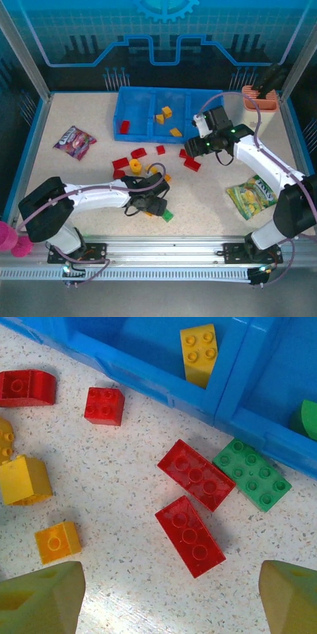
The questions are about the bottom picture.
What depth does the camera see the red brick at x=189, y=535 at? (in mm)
Estimated at 219 mm.
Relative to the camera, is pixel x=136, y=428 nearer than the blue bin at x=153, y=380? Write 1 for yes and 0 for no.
0
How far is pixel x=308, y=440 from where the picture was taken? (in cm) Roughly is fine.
Roughly 18 cm.
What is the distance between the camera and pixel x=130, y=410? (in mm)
266 mm.
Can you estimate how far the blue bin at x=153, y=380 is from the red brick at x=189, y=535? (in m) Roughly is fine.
I get 0.13 m.
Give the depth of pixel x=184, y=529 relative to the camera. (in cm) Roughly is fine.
Around 22 cm.
